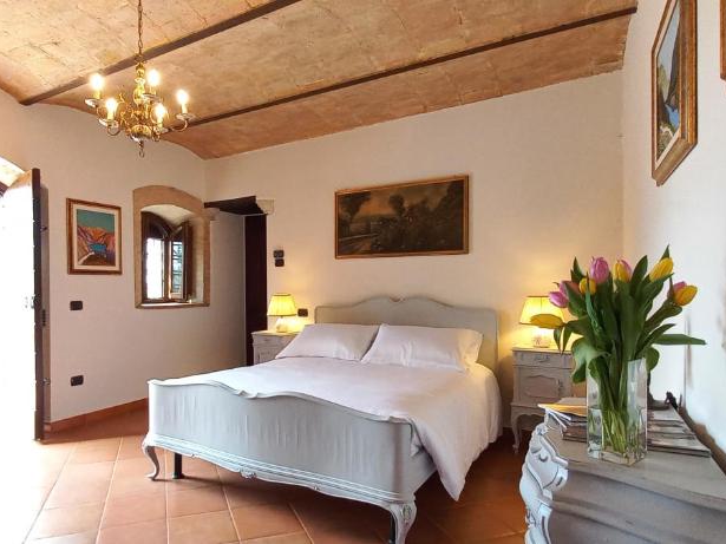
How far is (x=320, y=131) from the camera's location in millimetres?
4742

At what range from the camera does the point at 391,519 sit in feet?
7.84

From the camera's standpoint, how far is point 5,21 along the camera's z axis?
8.72ft

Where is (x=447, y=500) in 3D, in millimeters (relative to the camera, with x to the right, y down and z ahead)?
(462, 1317, 2792)

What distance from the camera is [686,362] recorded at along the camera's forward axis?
175 centimetres

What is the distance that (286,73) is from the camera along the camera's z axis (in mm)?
3572

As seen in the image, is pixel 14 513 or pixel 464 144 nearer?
pixel 14 513

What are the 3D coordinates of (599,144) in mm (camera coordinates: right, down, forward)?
(1743, -969, 3857)

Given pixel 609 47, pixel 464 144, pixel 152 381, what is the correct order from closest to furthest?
1. pixel 152 381
2. pixel 609 47
3. pixel 464 144

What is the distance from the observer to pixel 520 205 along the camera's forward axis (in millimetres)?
4079

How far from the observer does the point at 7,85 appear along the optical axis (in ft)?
11.2

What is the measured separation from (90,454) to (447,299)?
10.4ft

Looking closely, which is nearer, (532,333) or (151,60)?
(151,60)

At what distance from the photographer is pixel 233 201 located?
5.34m

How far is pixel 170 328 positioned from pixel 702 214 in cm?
472

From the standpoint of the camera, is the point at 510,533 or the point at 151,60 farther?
the point at 151,60

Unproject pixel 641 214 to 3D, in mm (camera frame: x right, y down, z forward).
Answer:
(1560, -333, 2954)

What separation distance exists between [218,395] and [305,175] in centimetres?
289

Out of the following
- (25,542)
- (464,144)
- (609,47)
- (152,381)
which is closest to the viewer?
(25,542)

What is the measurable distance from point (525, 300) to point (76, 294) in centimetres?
389

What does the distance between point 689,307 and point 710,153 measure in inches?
19.3

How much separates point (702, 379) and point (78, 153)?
15.3 feet

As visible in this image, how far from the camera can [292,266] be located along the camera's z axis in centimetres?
498
